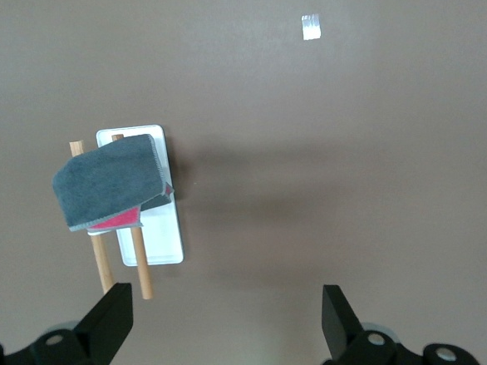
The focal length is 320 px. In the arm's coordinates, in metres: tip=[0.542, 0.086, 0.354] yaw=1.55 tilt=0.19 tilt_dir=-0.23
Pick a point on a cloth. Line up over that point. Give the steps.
Cloth: at (107, 184)
Where the gripper would land: (252, 145)
Gap right in the image ≈ -0.173 m
Gap up in the image ≈ -0.018 m
Image right, in the arm's axes = (cos(yaw), sin(yaw)) = (cos(1.55), sin(1.55)) = (0.021, 1.000)
Image up, in the arm's axes = (-sin(yaw), cos(yaw)) = (-1.000, 0.021)
Move = gap right × image right + gap up × image up = -0.173 × (0.021, 1.000) + (-0.018) × (-1.000, 0.021) = (0.014, -0.173) m
Target = tip + move = (0.542, 0.086) + (0.014, -0.173) = (0.556, -0.087) m
Distance to move = √(0.014² + (-0.173)²) = 0.174 m
Lined up before moving (within 0.02 m)? 0.174 ≥ 0.02, so no
